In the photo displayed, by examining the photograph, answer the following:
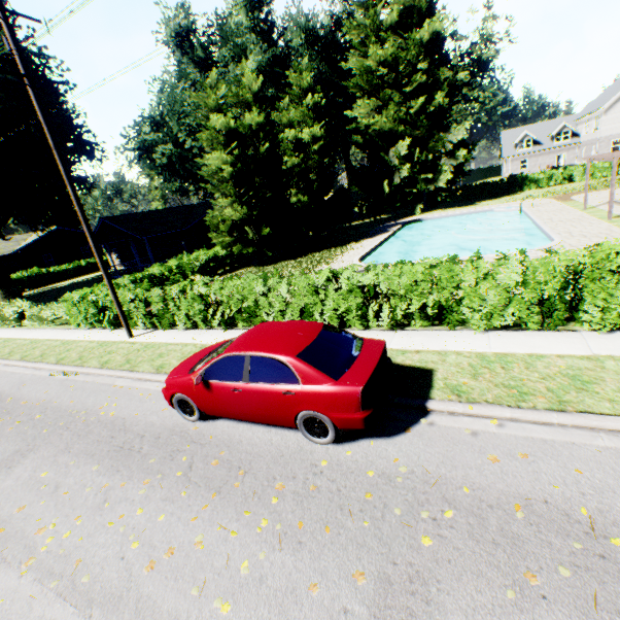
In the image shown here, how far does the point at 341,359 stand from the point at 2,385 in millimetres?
12302

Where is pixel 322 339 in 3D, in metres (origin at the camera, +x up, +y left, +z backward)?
(-0.53, -0.23, -5.89)

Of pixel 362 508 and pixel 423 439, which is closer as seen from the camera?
pixel 362 508

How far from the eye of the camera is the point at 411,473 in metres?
4.67

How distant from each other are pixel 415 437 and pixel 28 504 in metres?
6.57

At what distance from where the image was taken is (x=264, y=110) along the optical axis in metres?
24.6

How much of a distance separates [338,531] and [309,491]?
754mm

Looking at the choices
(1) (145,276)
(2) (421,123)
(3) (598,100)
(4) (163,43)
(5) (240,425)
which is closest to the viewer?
(5) (240,425)

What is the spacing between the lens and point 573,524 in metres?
3.61

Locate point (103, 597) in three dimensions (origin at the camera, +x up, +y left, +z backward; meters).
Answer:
(-3.37, 2.42, -3.83)

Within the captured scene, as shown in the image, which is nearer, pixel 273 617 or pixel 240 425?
pixel 273 617

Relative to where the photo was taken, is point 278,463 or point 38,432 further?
point 38,432

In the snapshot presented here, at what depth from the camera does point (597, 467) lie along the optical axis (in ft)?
13.8

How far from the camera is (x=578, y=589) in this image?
3.06 metres

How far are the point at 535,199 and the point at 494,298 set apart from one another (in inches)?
1217

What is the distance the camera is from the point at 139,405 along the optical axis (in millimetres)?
8050

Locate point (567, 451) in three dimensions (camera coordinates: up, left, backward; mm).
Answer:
(-1968, -3577, -4522)

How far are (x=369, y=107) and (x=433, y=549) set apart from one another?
135 feet

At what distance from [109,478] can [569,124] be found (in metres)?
73.9

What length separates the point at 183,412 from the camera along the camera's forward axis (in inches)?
275

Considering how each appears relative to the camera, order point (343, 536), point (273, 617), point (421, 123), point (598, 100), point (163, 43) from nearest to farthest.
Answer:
point (273, 617) < point (343, 536) < point (421, 123) < point (163, 43) < point (598, 100)

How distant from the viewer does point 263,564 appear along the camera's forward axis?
3838 millimetres

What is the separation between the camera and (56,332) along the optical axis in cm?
1646
